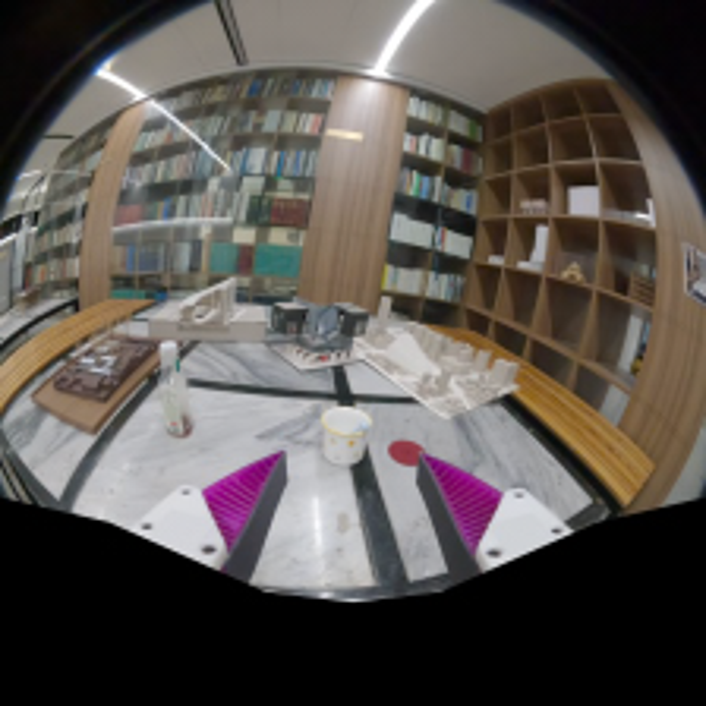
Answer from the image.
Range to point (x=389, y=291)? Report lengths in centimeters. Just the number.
267.4
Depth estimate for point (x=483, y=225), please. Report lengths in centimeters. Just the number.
246.8
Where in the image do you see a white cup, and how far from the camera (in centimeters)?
(x=345, y=436), 49.2 cm
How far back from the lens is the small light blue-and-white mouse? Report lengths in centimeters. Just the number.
no small light blue-and-white mouse in this image
